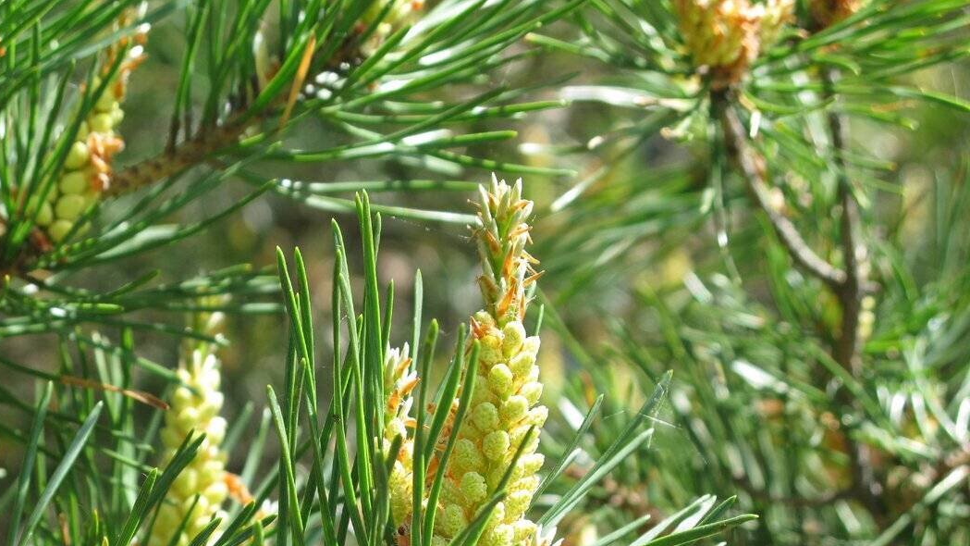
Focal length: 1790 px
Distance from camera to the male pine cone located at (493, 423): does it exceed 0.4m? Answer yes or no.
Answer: no
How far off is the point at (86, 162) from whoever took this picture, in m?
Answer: about 0.300m
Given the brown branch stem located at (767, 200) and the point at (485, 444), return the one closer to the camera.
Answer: the point at (485, 444)
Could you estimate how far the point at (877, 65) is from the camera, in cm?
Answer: about 34.3cm
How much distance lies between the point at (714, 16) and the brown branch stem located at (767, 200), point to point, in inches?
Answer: about 2.1in
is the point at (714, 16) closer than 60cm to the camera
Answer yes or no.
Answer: yes
